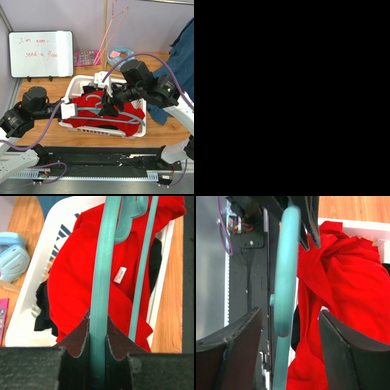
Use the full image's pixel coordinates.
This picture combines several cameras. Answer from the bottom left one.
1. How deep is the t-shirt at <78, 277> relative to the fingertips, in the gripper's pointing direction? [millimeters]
129
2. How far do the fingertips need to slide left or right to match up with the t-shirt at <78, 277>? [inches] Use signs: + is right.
-1.4
